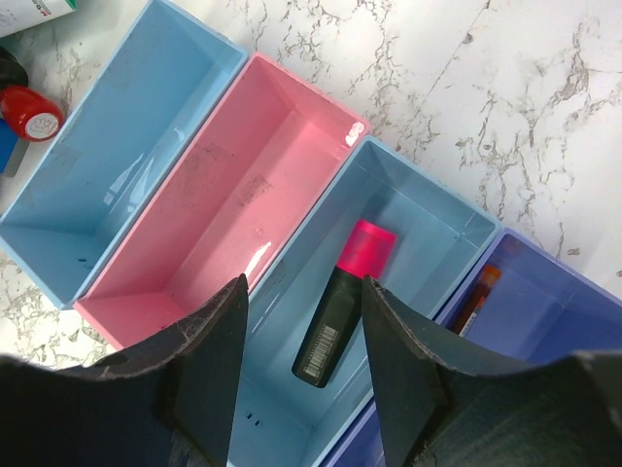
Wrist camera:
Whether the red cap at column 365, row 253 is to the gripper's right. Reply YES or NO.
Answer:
YES
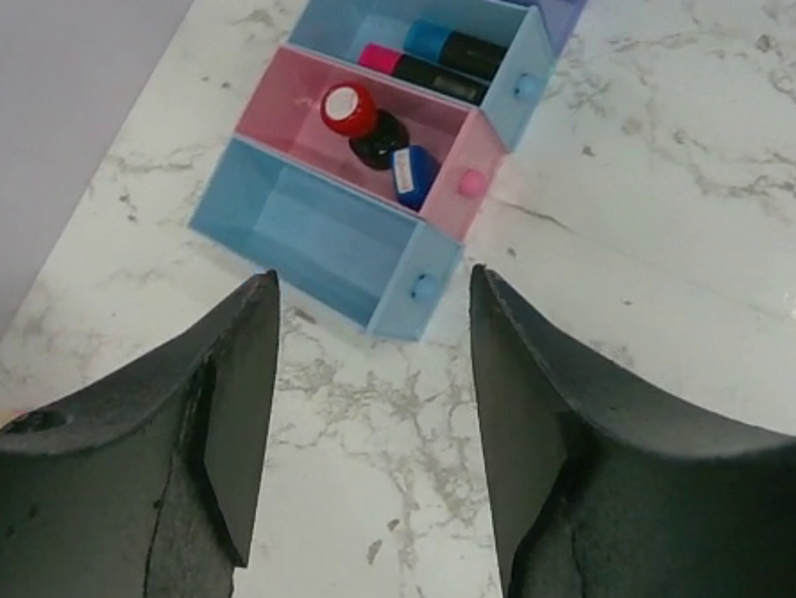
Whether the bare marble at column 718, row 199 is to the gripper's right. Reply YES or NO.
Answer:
YES
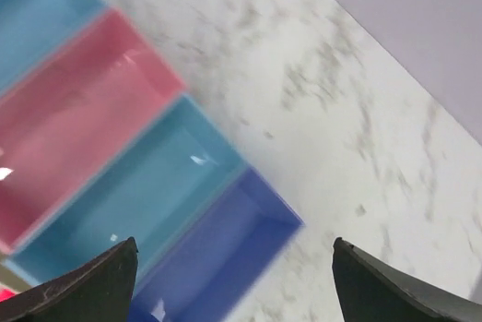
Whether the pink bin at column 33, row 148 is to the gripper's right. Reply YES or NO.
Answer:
NO
